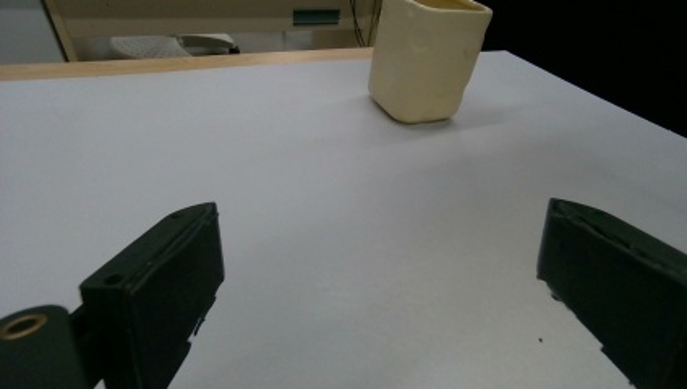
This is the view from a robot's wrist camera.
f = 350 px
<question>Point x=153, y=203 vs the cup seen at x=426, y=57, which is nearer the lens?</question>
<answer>point x=153, y=203</answer>
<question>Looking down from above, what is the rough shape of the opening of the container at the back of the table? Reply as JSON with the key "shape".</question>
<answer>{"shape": "rounded square"}</answer>
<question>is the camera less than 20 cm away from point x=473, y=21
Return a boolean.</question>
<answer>false</answer>
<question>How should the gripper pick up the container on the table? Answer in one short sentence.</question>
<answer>Close the fingers gently on its opposite sides and keep it upright, in case it is breakable or holds something.</answer>
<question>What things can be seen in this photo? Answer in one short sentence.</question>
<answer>A cream-colored container stands on a white tabletop, with two dark gripper fingers in the foreground and some blurry items in the background.</answer>
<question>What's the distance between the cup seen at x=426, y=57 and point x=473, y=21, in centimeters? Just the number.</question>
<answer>4.9</answer>
